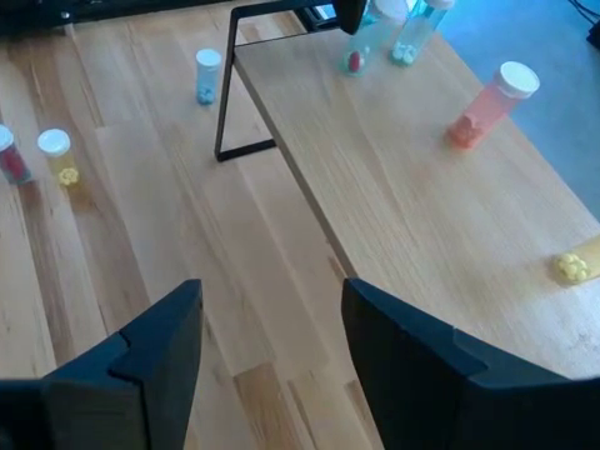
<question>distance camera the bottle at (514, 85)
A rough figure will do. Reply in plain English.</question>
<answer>The distance from the camera to the bottle at (514, 85) is 0.25 metres.</answer>
